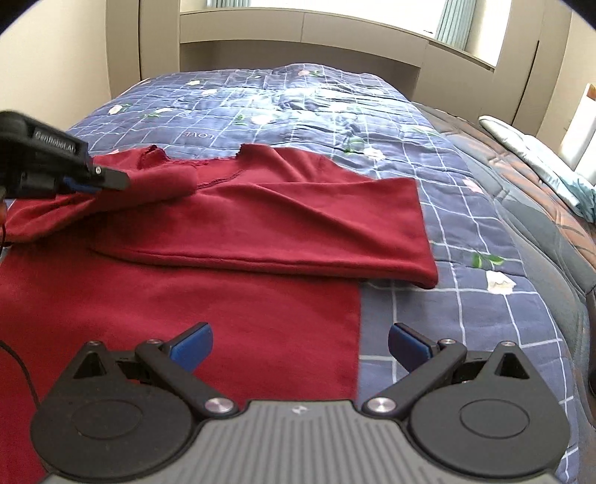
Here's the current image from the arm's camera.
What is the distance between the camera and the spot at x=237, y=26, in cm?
106.7cm
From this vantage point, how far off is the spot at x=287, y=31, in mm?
1094mm
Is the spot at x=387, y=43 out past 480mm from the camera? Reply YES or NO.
YES
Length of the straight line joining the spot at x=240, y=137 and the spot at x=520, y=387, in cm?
48.2cm
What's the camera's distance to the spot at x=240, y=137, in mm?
435mm
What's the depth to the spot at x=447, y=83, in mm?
1196mm
